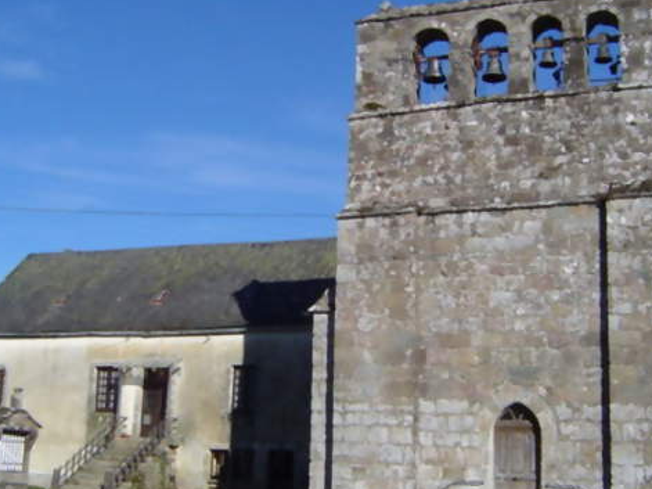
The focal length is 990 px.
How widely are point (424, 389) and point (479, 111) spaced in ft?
18.1

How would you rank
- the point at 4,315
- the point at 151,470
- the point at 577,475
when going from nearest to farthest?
1. the point at 577,475
2. the point at 151,470
3. the point at 4,315

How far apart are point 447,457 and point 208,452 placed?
38.2 feet

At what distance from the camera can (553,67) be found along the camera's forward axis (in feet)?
63.3

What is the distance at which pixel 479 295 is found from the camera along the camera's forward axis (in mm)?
18613

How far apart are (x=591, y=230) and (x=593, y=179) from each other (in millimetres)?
975

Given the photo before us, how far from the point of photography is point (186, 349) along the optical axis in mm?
29367

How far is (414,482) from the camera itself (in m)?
18.3

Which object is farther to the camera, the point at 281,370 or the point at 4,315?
the point at 4,315

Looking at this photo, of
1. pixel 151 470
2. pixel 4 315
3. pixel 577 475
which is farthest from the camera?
pixel 4 315

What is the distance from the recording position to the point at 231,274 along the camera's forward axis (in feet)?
102

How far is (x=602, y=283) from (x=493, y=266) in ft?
6.72

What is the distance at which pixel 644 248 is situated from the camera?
17.5 m

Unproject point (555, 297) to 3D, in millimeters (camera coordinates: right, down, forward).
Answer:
(4239, 970, 18087)

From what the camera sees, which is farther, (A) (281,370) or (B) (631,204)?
(A) (281,370)

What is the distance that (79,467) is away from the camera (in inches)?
1092

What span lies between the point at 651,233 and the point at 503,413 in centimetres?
422

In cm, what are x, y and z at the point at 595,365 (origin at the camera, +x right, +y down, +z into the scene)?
(485, 216, 1755)

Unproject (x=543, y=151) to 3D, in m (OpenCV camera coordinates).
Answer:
(4.13, -1.76, 18.73)

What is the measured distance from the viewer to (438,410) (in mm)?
18458

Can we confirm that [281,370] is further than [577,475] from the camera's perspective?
Yes

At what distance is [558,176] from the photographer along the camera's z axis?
1855 cm

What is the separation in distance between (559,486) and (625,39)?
8.39 metres
